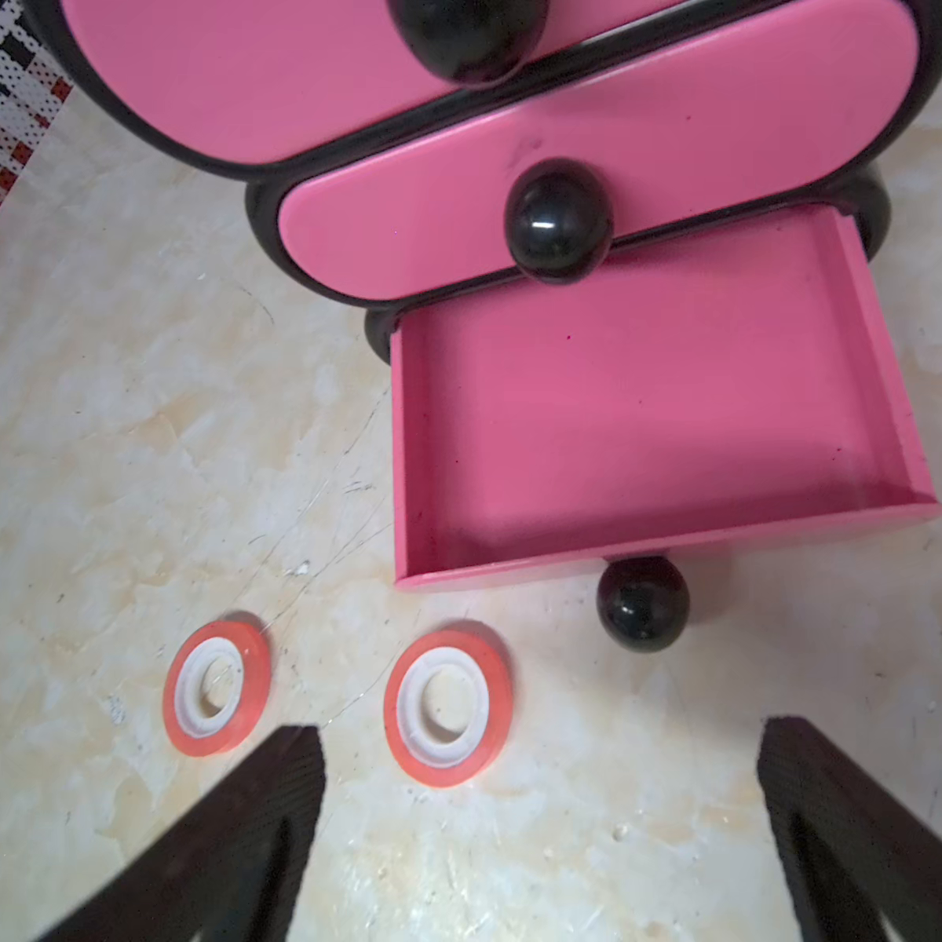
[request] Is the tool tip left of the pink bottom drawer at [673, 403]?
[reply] yes
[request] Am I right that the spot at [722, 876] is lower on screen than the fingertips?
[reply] Yes.
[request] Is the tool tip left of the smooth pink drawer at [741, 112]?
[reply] yes
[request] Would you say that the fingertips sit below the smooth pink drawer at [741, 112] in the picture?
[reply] Yes.
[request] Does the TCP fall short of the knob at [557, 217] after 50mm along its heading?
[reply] yes
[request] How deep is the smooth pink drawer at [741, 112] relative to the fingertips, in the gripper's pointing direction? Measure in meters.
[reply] Approx. 0.096m.
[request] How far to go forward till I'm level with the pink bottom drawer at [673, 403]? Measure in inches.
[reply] About 5.3in along the axis.
